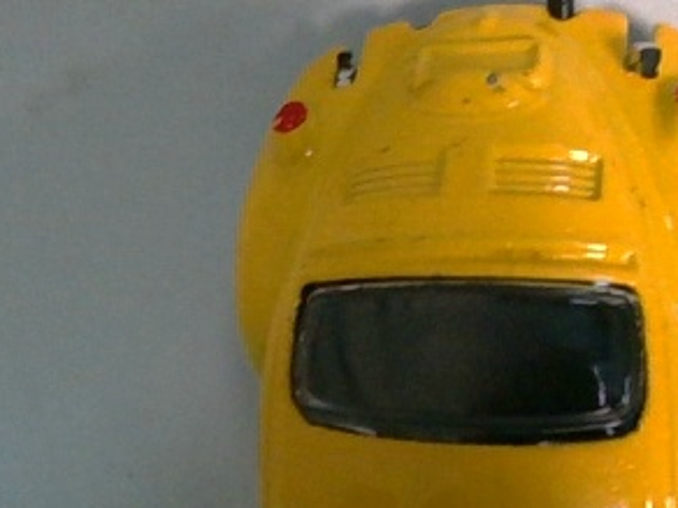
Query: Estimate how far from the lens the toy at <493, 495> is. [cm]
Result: 6.4 centimeters
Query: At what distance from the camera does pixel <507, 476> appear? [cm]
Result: 6.4 centimeters
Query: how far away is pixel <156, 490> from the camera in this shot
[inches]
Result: 4.8 inches
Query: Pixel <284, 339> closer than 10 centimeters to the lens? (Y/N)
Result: Y
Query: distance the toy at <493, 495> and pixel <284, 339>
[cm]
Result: 1.9 centimeters
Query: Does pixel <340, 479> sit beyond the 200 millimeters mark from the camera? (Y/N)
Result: N
